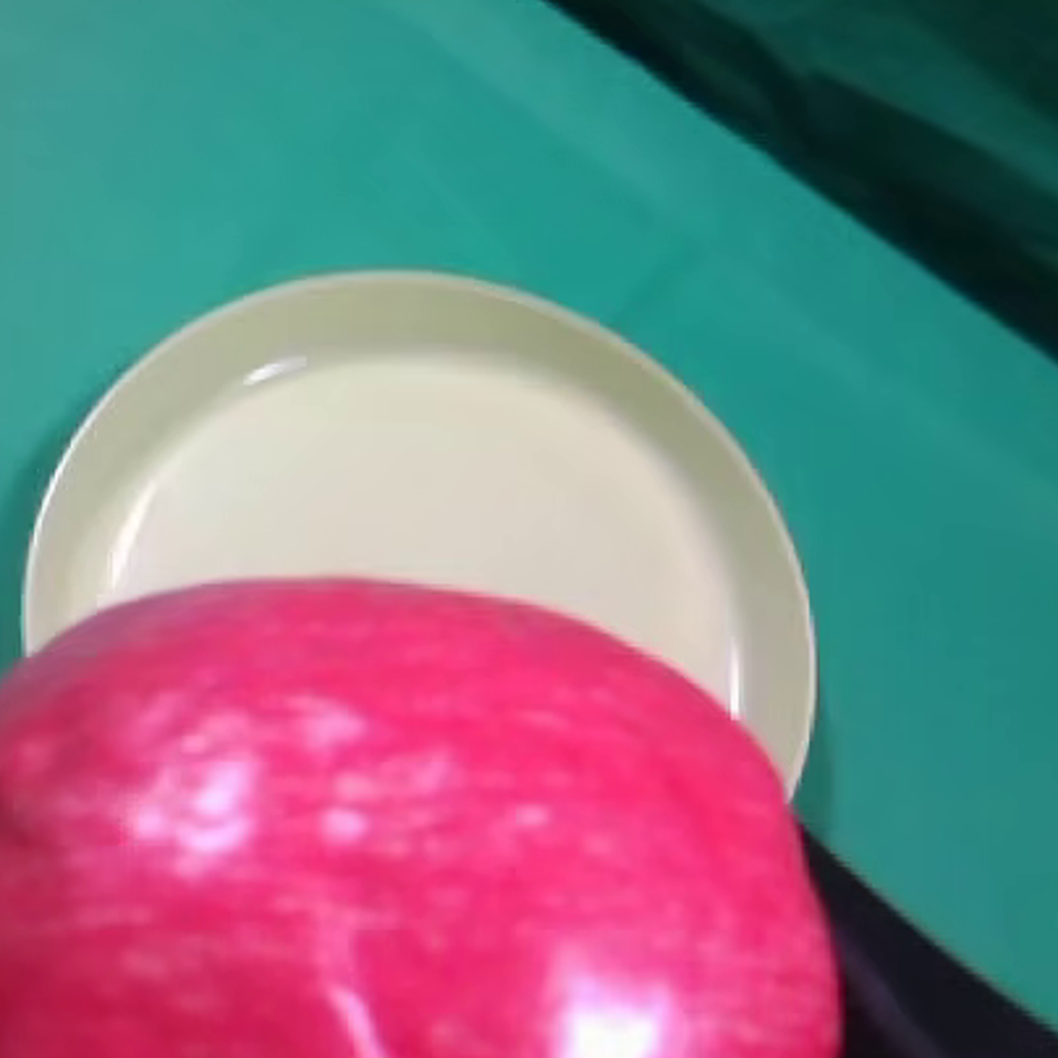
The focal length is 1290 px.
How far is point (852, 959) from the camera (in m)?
0.088
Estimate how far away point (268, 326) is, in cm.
33.8
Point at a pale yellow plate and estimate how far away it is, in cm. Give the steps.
Location: (420, 428)
Edges: (78, 433), (796, 565)
Size in pixels = √((796 − 78)² + (565 − 433)²) = 730 px
Actual size ≈ 17.6 cm
Depth = focal length × actual size ÷ size in pixels = 1290 × 17.6 ÷ 730 = 31.1 cm
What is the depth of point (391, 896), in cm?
7.1
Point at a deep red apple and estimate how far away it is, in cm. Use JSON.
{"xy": [299, 881], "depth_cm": 7.1}
